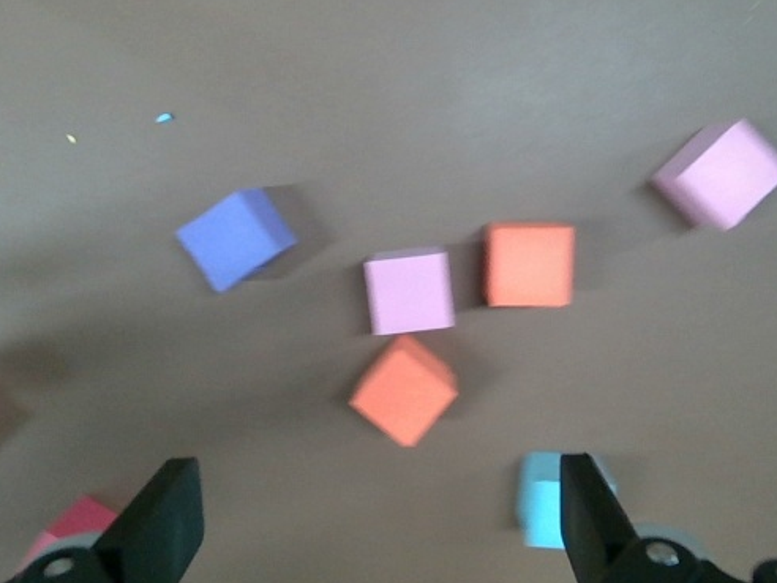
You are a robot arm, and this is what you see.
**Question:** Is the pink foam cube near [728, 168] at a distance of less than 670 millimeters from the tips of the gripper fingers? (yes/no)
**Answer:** Yes.

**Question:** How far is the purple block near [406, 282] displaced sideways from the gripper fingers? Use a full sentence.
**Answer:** Taken left-right from the claw, the purple block near [406, 282] is located 2 millimeters to the right.

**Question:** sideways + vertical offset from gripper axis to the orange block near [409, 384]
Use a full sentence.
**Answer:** To line the gripper up with the orange block near [409, 384] in its own frame, it should move 4 millimeters to the right and 94 millimeters down.

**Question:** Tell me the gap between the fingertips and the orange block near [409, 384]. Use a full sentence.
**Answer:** The distance separating the orange block near [409, 384] from the fingertips is 336 millimeters.

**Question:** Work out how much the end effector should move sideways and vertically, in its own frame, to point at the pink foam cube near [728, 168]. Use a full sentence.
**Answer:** In the gripper's own frame, pointing the fingers straight at the pink foam cube near [728, 168] calls for a shift of 251 millimeters to the right and 80 millimeters up.

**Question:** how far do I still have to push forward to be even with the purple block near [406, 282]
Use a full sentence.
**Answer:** Counting only the direction the gripper points, the purple block near [406, 282] is ahead of the jaw tips by 320 millimeters.

